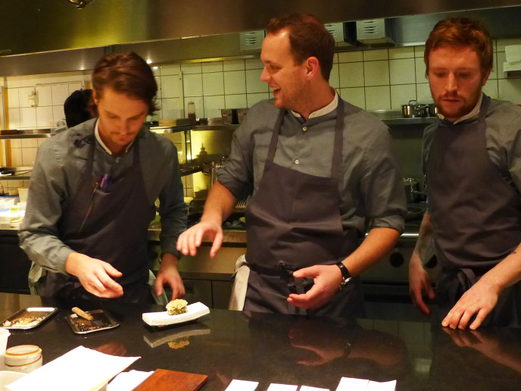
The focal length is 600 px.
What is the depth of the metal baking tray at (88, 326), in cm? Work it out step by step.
Edges: (68, 325), (115, 319)
Actual size ≈ 13.3 cm
Size in pixels = √((115 - 68)² + (325 - 319)²) = 47 px
Depth = focal length × actual size / size in pixels = 600 × 13.3 / 47 = 169.8 cm
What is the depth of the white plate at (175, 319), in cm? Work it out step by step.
Edges: (144, 322), (209, 308)
Actual size ≈ 18.7 cm
Size in pixels = √((209 - 144)² + (322 - 308)²) = 66 px
Depth = focal length × actual size / size in pixels = 600 × 18.7 / 66 = 170.0 cm
